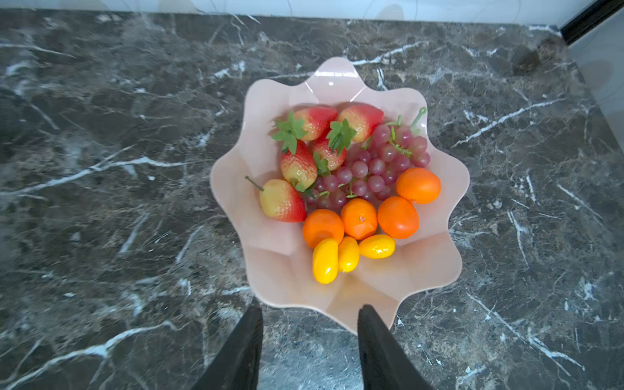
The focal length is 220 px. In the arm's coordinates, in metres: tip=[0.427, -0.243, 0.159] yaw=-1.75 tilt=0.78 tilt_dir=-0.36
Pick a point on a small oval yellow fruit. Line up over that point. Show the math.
Small oval yellow fruit: pixel (347, 248)
Where the gripper would land: (288, 295)
Error right in the picture ≈ 0.061 m
Error up in the picture ≈ 0.038 m
Picture right, in the arm's axes = (cos(yaw), sin(yaw)) = (cos(-1.75), sin(-1.75)) = (-0.178, -0.984)
Picture up, in the arm's axes = (-sin(yaw), cos(yaw)) = (0.984, -0.178)
Move = error right × picture right + error up × picture up = 0.061 × (-0.178, -0.984) + 0.038 × (0.984, -0.178) = (0.027, -0.067) m
Goal = tip + move = (0.427, -0.243) + (0.027, -0.067) = (0.454, -0.310) m
Length of the move = √(0.027² + (-0.067)²) = 0.072 m
Already lined up (within 0.02 m)? 0.072 ≥ 0.02, so no
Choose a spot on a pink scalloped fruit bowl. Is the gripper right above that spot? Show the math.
Pink scalloped fruit bowl: pixel (423, 266)
Where the gripper would land: (288, 295)
Error right in the picture ≈ 0.135 m
Error up in the picture ≈ 0.021 m
Picture right, in the arm's axes = (cos(yaw), sin(yaw)) = (cos(-1.75), sin(-1.75)) = (-0.178, -0.984)
Picture up, in the arm's axes = (-sin(yaw), cos(yaw)) = (0.984, -0.178)
Move = error right × picture right + error up × picture up = 0.135 × (-0.178, -0.984) + 0.021 × (0.984, -0.178) = (-0.003, -0.137) m
Goal = tip + move = (0.427, -0.243) + (-0.003, -0.137) = (0.424, -0.380) m
Length of the move = √((-0.003)² + (-0.137)²) = 0.137 m
Lined up (within 0.02 m)? 0.137 ≥ 0.02, so no
